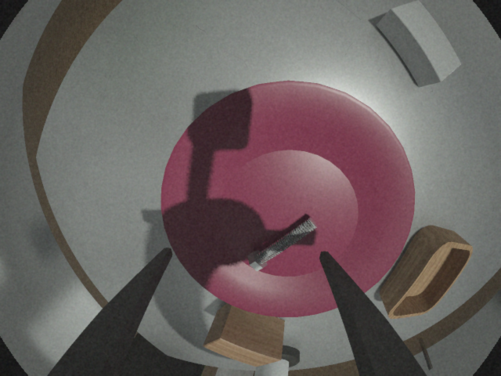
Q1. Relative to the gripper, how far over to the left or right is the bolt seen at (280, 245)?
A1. Right 1.0 in

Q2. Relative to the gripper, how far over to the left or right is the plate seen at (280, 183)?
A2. Right 1.0 in

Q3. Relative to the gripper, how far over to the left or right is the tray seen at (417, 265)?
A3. Right 6.2 in

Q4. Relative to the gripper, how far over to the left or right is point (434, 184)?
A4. Right 6.8 in

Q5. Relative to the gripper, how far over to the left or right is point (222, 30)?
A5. Left 0.8 in

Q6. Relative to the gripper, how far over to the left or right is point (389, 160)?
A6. Right 3.8 in

